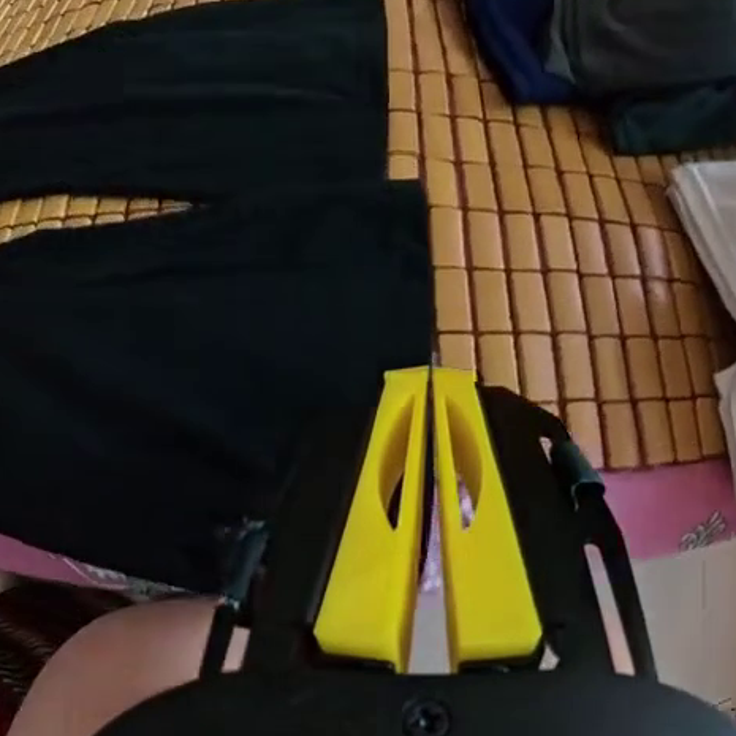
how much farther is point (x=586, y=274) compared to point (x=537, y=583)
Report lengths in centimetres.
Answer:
19.2
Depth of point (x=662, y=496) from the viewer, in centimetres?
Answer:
22.9
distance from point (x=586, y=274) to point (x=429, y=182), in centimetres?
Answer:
11.5
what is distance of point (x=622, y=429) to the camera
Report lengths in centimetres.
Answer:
23.1
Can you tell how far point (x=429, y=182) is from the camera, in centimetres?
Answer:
26.6
